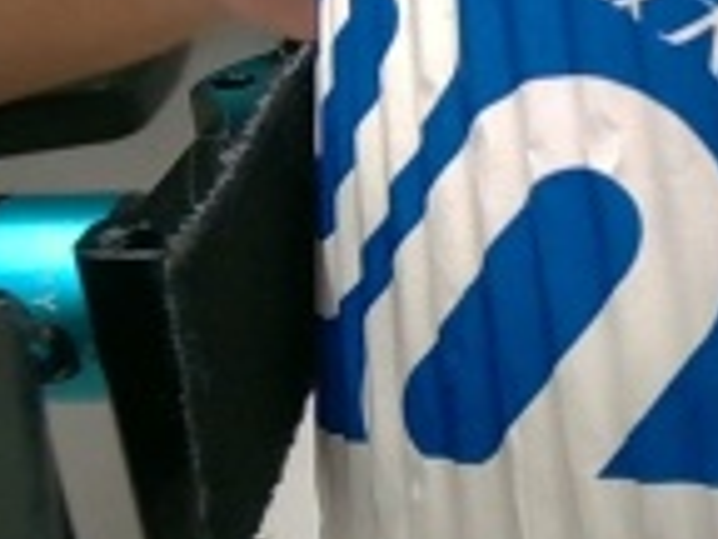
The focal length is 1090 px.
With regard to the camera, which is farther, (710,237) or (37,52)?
(37,52)

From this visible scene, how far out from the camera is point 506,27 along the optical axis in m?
0.073

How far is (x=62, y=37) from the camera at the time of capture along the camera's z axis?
350mm

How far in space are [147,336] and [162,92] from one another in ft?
1.097

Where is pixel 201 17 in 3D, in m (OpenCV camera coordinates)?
(-0.045, -0.075, 0.334)

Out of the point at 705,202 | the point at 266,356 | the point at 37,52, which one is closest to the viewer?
the point at 705,202

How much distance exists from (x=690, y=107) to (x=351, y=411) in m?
0.035

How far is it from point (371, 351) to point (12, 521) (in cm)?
2.9

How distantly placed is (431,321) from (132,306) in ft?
0.066

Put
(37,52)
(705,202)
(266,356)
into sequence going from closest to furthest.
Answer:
(705,202) → (266,356) → (37,52)

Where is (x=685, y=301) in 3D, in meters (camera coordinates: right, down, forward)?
(0.022, 0.002, 0.071)

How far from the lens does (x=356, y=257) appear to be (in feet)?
0.275

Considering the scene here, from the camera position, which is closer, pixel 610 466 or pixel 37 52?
pixel 610 466

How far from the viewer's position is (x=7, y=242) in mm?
93

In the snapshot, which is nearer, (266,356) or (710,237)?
(710,237)

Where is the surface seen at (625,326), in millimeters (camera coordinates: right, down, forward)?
(18, 4, 73)

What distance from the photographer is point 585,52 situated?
0.231 feet

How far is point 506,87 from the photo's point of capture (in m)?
0.073

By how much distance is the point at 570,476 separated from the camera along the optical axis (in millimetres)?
76

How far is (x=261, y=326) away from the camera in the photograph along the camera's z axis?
89 millimetres

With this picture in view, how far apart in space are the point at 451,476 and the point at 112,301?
26 millimetres

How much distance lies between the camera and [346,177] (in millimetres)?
84
